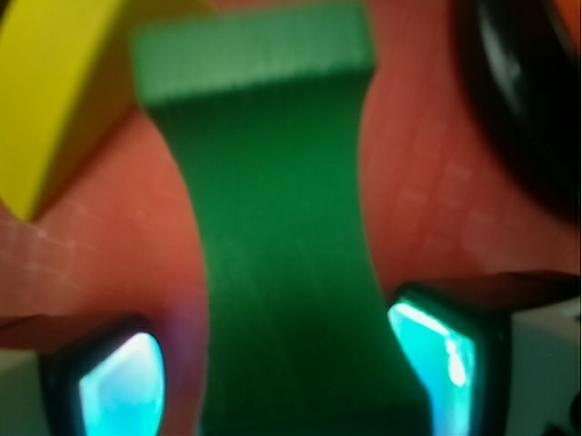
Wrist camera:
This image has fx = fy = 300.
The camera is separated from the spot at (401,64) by 6.3cm.
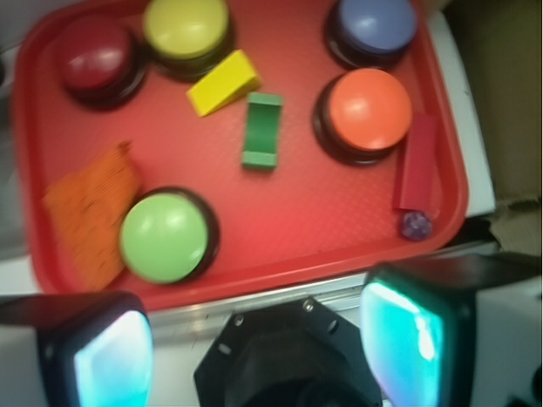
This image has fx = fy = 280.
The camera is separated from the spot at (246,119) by 26.1cm.
